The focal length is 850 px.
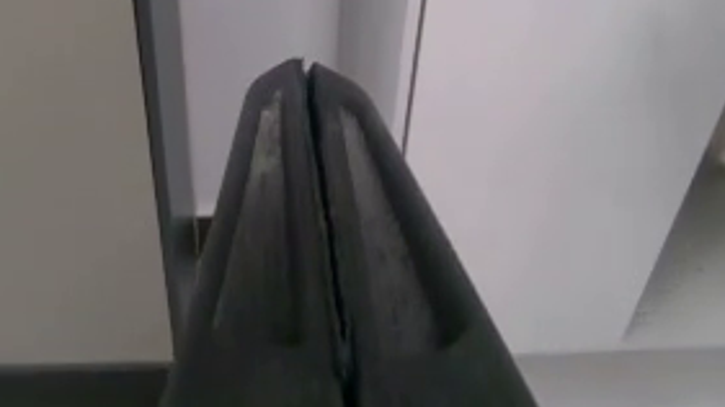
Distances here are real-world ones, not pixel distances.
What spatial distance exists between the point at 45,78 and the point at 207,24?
345 mm

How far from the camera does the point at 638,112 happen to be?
736 millimetres

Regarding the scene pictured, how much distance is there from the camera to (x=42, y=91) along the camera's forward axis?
629mm

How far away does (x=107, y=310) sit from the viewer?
2.685 ft

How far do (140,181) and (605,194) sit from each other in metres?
0.41

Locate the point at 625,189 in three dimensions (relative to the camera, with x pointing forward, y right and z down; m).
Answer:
(0.798, 0.230, -0.015)

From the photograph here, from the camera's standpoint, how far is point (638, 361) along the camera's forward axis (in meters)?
1.10

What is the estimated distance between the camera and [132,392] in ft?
3.29

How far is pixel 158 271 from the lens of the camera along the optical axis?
79.1 cm

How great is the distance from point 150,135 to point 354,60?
0.25 meters

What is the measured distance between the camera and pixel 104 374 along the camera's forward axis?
101.1cm

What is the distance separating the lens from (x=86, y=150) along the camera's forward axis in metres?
0.68

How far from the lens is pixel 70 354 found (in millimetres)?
853

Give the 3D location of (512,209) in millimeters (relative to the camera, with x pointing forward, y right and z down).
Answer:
(796, 131, 4)

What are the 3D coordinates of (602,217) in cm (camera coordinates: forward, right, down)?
(82.1, 21.6, 1.1)
